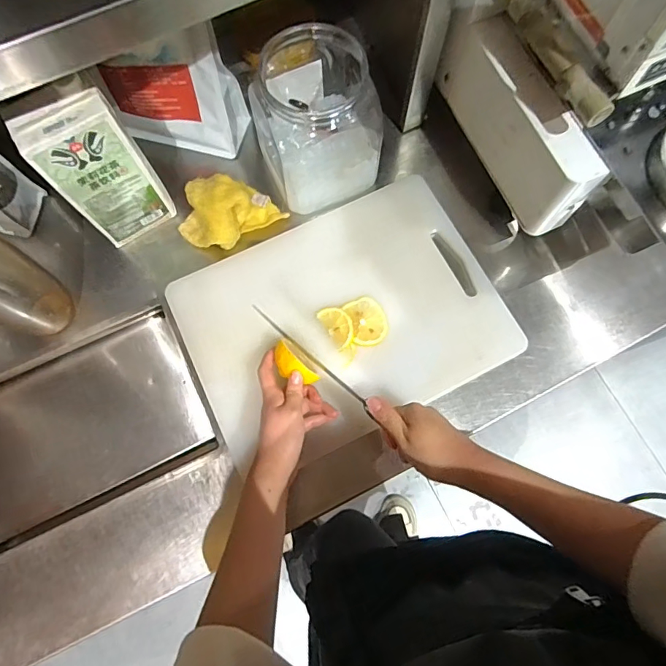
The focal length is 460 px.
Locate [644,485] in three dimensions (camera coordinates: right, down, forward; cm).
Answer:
(94.6, 46.5, 139.5)

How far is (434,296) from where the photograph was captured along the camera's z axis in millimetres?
590

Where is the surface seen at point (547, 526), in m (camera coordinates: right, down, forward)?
(0.167, 0.150, 0.358)

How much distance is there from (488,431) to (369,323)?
0.929m

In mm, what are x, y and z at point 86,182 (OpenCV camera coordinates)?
(-279, -170, 519)

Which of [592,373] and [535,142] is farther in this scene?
[592,373]

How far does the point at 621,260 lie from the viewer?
0.610m

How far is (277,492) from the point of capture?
0.434m

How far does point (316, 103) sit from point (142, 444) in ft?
1.690

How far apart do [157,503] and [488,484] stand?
1.202 feet

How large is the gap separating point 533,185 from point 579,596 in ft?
1.369

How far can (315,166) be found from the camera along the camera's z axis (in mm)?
623

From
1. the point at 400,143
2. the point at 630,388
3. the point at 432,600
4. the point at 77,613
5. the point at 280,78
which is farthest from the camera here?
the point at 630,388

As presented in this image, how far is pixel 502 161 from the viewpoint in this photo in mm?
558

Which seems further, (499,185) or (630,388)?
(630,388)

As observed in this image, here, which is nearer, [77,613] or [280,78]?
[77,613]

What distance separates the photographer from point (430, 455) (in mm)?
410

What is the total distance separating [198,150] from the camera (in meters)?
0.673

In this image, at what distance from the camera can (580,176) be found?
47.3cm

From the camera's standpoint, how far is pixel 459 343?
1.886 ft

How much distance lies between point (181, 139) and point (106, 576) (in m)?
0.575

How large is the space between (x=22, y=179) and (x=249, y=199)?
12.21 inches

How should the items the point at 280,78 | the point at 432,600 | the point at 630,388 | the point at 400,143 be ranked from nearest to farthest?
the point at 432,600
the point at 280,78
the point at 400,143
the point at 630,388
